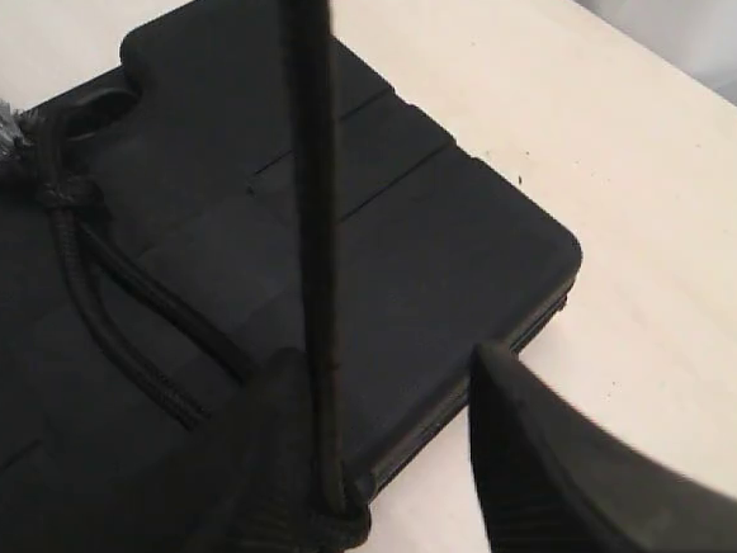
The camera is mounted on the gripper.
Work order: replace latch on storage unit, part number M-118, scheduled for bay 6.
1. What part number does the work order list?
The work order lists part number M-118.
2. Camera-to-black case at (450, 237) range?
Estimated at 0.234 metres.
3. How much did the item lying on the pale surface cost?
Can't tell from the photo
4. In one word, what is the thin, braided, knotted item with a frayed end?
Cord
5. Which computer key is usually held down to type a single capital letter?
The Shift key
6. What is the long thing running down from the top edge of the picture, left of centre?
A dark cord or strap
